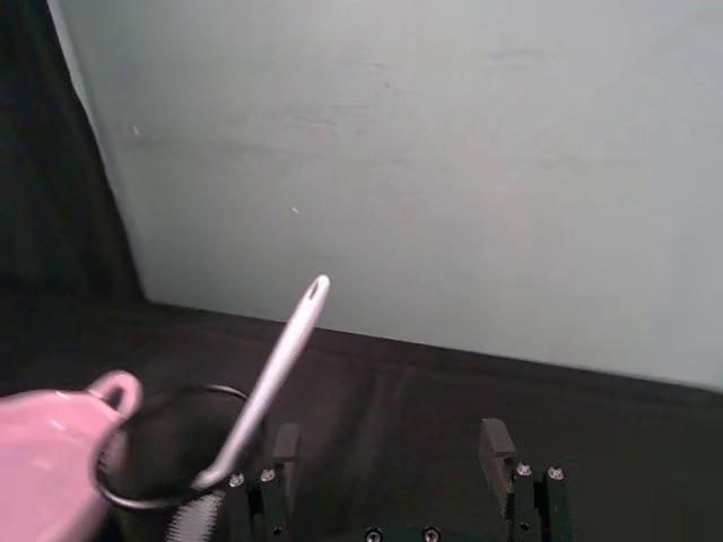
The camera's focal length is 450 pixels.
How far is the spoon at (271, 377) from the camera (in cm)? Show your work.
Real span ≈ 12.7 cm
Edge pixels: (206, 488), (329, 279)
Span in the image = √((329 − 206)² + (488 − 279)²) = 243 px
Depth = focal length × real span / span in the image = 450 × 12.7 / 243 = 23.5 cm
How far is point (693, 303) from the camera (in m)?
0.675
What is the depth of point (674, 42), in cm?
54.6
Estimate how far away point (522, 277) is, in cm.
73.9
